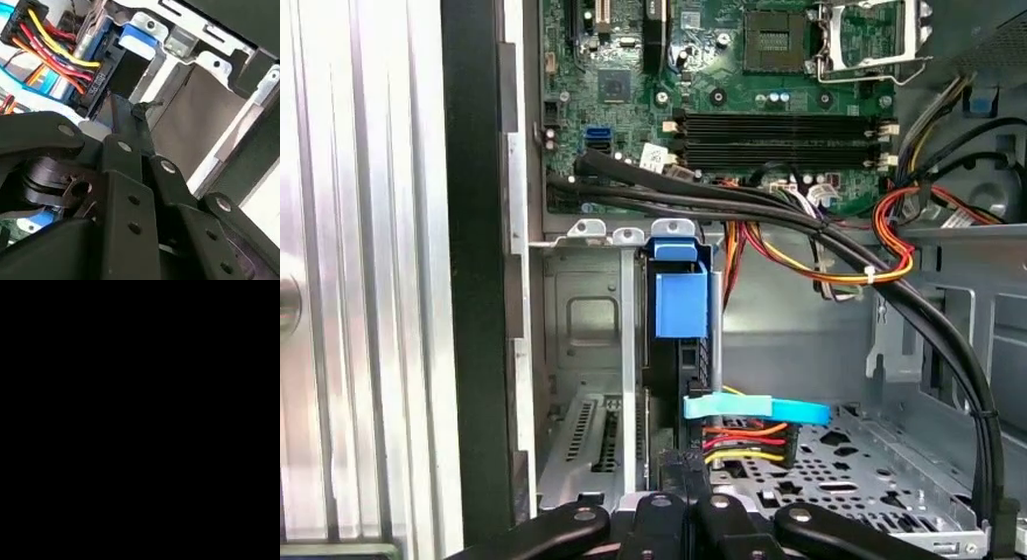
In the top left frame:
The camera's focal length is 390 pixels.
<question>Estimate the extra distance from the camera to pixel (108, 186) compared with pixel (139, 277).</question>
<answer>2.4 cm</answer>
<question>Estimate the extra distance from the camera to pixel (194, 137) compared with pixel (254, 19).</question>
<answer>10.6 cm</answer>
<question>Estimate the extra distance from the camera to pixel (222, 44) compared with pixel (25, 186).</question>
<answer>6.4 cm</answer>
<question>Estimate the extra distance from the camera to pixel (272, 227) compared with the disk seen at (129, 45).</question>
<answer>25.5 cm</answer>
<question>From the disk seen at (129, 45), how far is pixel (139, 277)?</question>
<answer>12.4 cm</answer>
